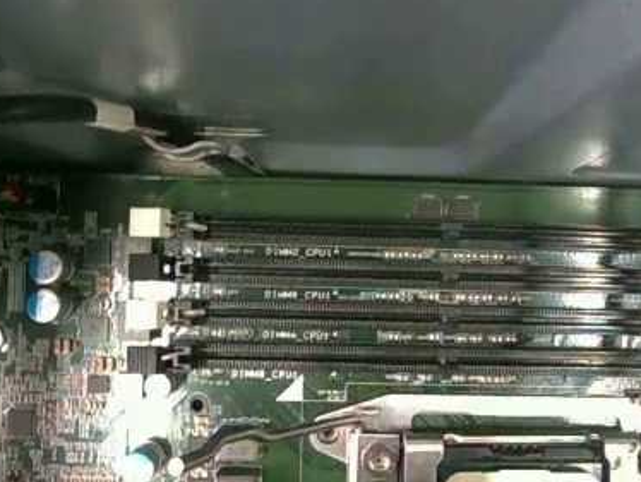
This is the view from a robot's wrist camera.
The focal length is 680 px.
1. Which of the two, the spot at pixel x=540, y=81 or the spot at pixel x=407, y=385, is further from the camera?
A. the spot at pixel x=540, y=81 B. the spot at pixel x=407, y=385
B.
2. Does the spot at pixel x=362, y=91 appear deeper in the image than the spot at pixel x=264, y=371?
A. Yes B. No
B.
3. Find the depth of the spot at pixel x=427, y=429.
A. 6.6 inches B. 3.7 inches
A.
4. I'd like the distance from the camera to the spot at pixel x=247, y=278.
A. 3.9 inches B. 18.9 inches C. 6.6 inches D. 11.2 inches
C.
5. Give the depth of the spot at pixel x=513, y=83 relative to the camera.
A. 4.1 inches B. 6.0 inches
A.
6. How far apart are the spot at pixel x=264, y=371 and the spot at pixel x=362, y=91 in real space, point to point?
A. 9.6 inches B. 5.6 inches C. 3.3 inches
C.
